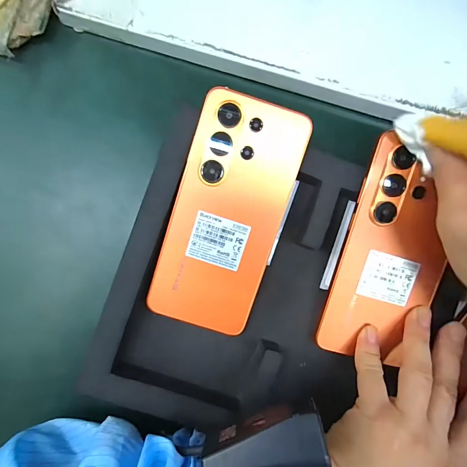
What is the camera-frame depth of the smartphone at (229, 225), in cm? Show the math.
Opposite edges: (263, 100), (195, 325)
Physical size parallel to the image plane: about 17.0 cm
Apparent size = sqrt((263 - 195)^2 + (325 - 100)^2) = 235 px
Focal length: about 310 px
Distance from the camera = focal length * physical size / apparent size = 310 * 17.0 / 235 = 22.4 cm
